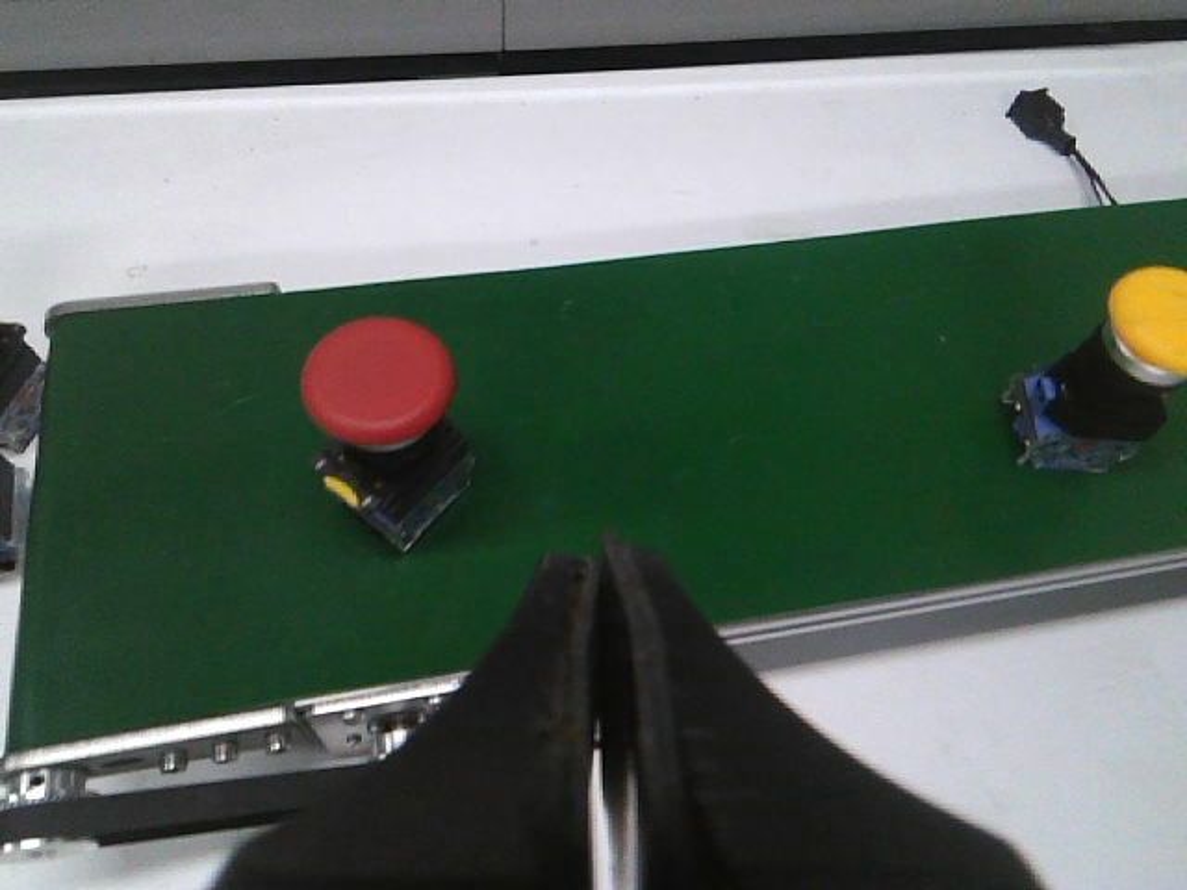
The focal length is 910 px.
Input: Sweeping a vertical line from the image's left edge toward its right, would it reach the red button @ (377,379) before the black plug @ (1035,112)?
A: yes
B: no
Output: A
Input: If a horizontal line swept up the image from its bottom edge, which would it touch first, the yellow button @ (1147,297) or the black plug?
A: the yellow button
B: the black plug
Output: A
Input: If the image is revealed gradually from the bottom up, which of the black plug or the yellow button @ (1147,297) appears last?
A: the black plug
B: the yellow button
Output: A
Input: In a left-to-right mirrored copy of this picture, which half holds the red button @ (377,379): right or left?
A: left
B: right
Output: B
